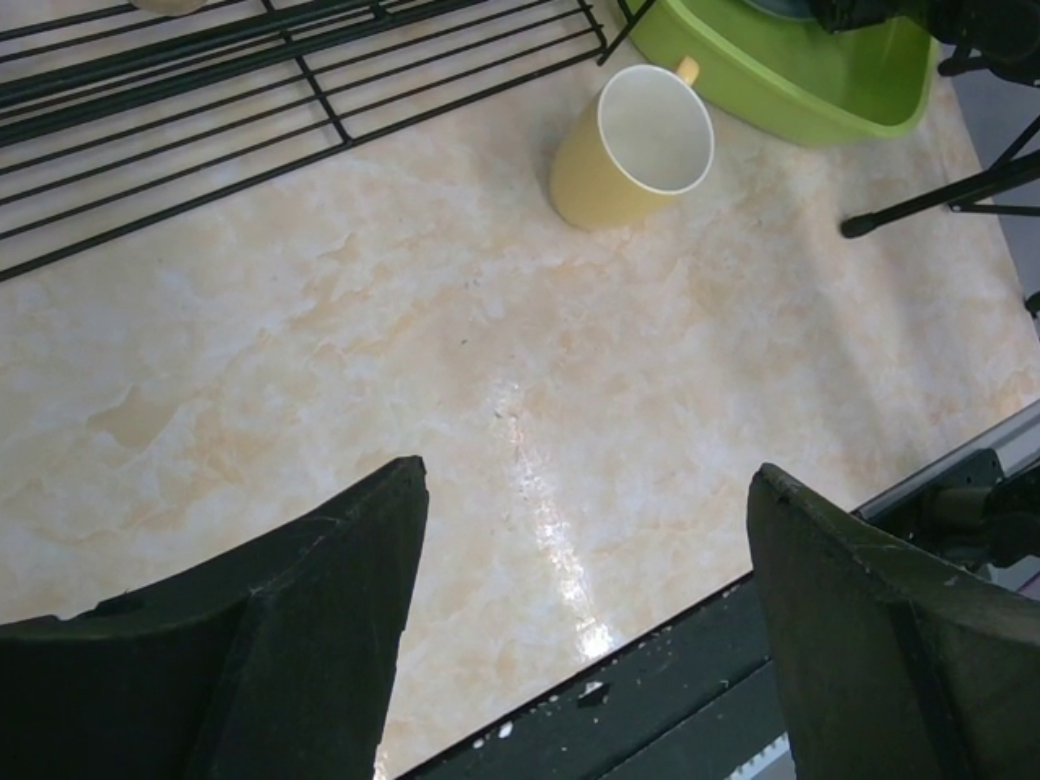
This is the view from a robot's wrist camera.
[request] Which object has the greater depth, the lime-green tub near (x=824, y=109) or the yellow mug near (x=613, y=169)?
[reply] The lime-green tub, it's more distant.
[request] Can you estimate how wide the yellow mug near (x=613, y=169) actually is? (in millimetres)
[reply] Close to 101 millimetres.
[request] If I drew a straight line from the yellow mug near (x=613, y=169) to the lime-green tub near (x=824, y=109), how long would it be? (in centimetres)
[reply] It comes to 21.1 centimetres.
